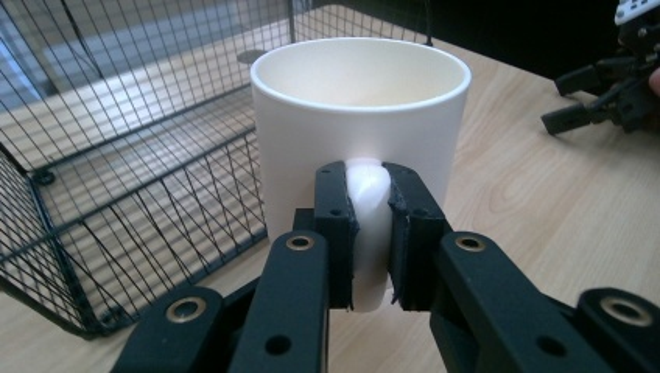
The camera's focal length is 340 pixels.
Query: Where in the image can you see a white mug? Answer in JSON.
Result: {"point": [358, 117]}
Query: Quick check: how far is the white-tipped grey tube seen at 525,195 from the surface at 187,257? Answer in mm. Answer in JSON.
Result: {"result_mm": null}
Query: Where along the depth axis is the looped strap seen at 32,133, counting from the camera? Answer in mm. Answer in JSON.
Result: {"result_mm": null}
